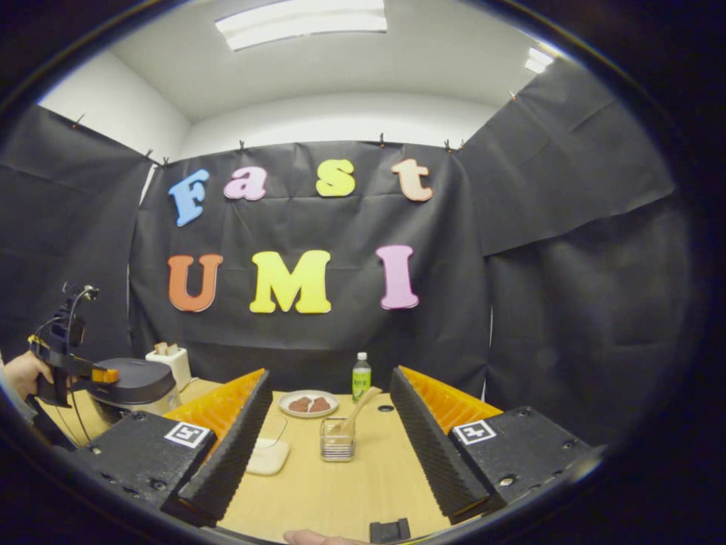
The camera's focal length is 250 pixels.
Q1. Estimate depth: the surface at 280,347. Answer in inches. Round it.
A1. 37 inches

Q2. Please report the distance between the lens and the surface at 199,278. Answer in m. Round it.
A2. 0.97 meters

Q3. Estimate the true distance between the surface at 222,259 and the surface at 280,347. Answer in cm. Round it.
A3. 55 centimeters

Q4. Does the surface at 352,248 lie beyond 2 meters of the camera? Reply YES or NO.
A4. NO

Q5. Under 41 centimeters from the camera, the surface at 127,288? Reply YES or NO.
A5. NO

